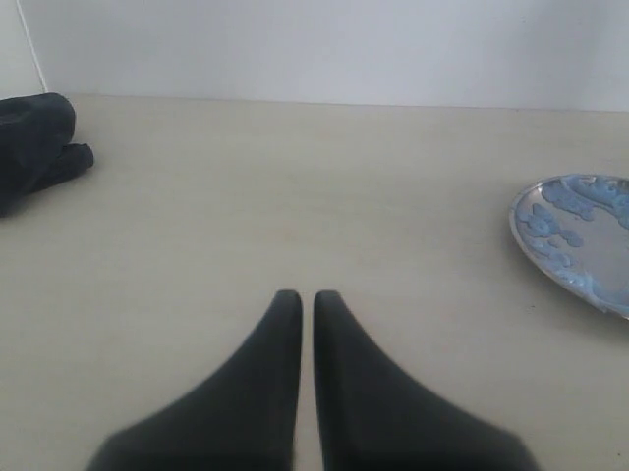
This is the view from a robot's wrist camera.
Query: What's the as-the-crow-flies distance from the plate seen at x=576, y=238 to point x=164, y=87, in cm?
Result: 52 centimeters
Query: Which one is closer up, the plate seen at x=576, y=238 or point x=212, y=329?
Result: Point x=212, y=329
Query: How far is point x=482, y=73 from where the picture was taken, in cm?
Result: 61 centimeters
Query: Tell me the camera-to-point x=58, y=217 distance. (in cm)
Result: 44 centimeters
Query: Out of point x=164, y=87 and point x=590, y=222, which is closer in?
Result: Point x=590, y=222
